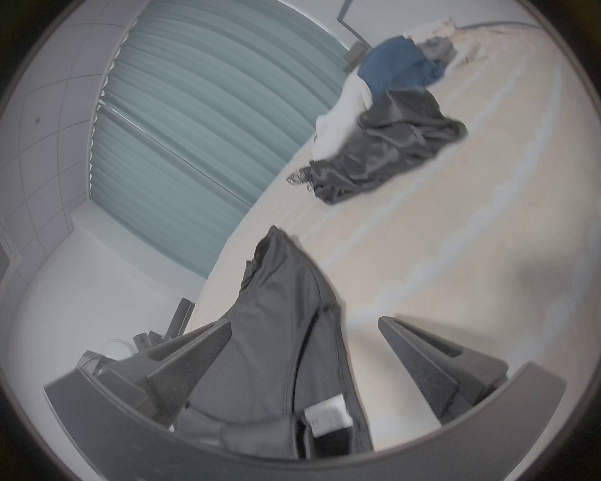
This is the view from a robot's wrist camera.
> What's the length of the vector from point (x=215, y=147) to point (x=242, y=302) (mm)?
About 1484 millimeters, straight-line.
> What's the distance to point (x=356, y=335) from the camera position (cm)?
Close to 10.9 centimeters.
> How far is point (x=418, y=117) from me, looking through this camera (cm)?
Maybe 12.2 centimeters.
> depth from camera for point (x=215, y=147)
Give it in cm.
I'd say 123.1 centimeters.
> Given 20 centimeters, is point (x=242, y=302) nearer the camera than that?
No
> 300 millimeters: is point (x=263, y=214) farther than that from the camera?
Yes
